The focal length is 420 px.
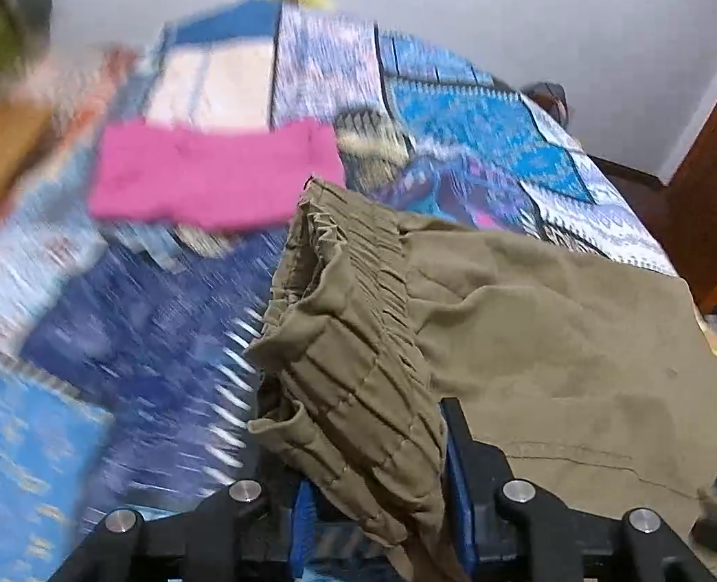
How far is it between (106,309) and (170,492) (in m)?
0.16

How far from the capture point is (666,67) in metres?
1.38

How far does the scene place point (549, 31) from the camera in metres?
1.29

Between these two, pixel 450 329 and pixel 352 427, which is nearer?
pixel 352 427

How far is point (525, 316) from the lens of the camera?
0.19 metres

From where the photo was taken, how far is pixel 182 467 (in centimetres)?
15.7

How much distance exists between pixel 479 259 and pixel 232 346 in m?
0.14

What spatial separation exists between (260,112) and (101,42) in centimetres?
116.6

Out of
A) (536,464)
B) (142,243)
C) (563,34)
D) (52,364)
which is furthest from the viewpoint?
(563,34)

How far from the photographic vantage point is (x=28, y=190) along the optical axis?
0.31m

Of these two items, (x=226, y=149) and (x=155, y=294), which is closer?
(x=155, y=294)

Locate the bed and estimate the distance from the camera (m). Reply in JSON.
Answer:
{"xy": [161, 337], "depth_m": 0.245}

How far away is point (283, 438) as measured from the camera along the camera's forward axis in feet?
0.27

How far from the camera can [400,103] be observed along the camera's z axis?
1.763 feet

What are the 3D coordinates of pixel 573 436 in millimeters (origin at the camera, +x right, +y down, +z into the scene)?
(92, 62, 156)

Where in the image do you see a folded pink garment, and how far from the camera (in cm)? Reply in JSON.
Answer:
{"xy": [216, 179], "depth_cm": 39.2}

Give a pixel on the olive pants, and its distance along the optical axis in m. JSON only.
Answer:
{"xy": [553, 357], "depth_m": 0.186}

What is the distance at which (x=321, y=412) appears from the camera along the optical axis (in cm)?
8.4

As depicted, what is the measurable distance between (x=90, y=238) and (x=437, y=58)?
23.63 inches

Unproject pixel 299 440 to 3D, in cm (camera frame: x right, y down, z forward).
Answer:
(-1.2, 3.1, 8.2)
